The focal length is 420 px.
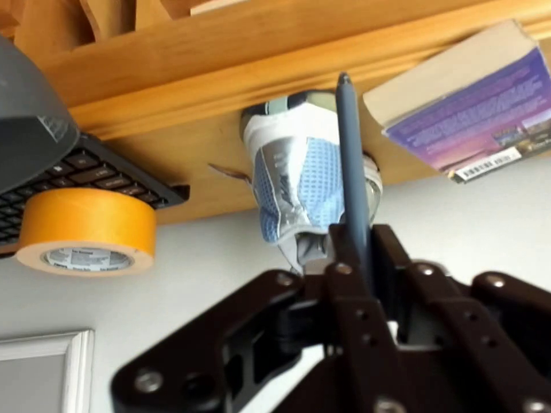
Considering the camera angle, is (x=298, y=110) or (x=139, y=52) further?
(x=139, y=52)

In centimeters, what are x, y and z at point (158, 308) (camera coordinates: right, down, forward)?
(-15.4, 13.4, 55.6)

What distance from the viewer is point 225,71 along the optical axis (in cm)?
32.5

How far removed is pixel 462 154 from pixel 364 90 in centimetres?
11.0

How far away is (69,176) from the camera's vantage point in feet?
1.14

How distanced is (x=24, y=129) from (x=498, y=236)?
468mm

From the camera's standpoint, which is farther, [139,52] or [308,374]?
[139,52]

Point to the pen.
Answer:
(352,155)

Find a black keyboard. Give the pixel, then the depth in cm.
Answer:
(100, 174), 34.8 cm

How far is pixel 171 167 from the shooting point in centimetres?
39.2

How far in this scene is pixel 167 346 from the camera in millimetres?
93

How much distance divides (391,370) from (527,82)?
254 millimetres

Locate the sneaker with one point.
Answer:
(320,178)

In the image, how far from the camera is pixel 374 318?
0.316 feet

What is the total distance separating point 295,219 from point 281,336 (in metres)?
0.16

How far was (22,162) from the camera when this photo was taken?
266mm

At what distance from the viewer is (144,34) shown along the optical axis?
0.32 metres

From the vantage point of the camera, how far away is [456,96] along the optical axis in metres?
0.27

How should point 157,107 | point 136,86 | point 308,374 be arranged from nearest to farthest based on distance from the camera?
point 308,374 → point 157,107 → point 136,86

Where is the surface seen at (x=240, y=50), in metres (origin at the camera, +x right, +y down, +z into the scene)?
(-0.026, -0.118, 0.320)
